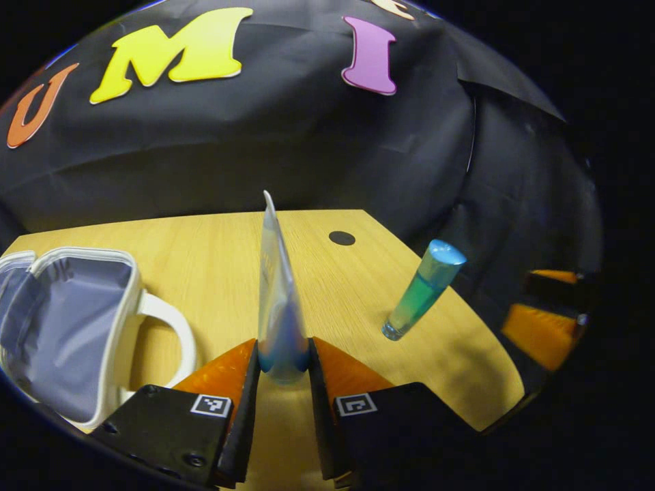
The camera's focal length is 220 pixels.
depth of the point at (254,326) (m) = 0.227
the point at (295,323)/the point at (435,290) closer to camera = point at (295,323)
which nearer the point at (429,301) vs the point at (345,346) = point at (429,301)
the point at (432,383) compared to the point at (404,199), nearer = point at (432,383)
